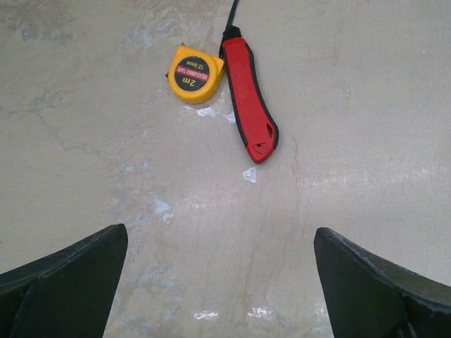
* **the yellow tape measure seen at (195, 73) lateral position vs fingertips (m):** left by 0.037
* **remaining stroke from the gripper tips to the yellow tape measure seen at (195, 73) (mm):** 242
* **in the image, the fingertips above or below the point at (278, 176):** below
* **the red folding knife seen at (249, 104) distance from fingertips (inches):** 8.7
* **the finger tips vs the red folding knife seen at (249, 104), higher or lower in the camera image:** lower
